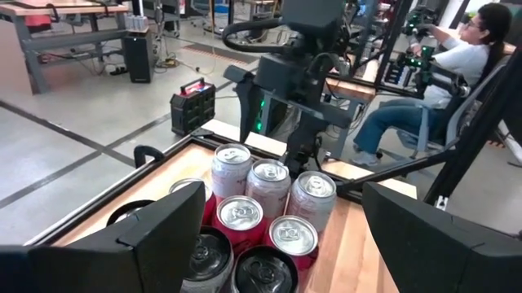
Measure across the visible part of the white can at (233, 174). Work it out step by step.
True size ≈ 5.6 cm
Edges: (211, 174), (247, 174)
Size in the image = 247 - 211 = 36 px
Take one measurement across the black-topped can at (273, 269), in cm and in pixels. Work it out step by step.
True size ≈ 5.2 cm
Edges: (234, 269), (296, 269)
Size in the image = 296 - 234 = 62 px
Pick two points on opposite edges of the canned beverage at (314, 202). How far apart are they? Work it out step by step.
True size ≈ 6.2 cm
Edges: (290, 193), (332, 210)
Size in the image = sqrt((332 - 290)^2 + (210 - 193)^2) = 45 px
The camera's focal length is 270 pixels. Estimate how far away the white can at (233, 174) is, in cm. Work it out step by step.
Depth = focal length * true size / size in the image = 270 * 5.6 / 36 = 42.0 cm
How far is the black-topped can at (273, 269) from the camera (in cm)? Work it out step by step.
Depth = focal length * true size / size in the image = 270 * 5.2 / 62 = 22.6 cm
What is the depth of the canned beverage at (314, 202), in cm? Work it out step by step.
Depth = focal length * true size / size in the image = 270 * 6.2 / 45 = 37.2 cm
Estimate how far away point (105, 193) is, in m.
0.651
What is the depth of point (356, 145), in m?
2.380
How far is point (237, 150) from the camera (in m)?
0.423
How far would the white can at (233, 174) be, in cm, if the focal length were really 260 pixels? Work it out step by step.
Depth = focal length * true size / size in the image = 260 * 5.6 / 36 = 40.4 cm
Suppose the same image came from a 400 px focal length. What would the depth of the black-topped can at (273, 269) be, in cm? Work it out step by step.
Depth = focal length * true size / size in the image = 400 * 5.2 / 62 = 33.5 cm
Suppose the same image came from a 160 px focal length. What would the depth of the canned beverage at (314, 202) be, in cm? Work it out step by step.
Depth = focal length * true size / size in the image = 160 * 6.2 / 45 = 22.0 cm
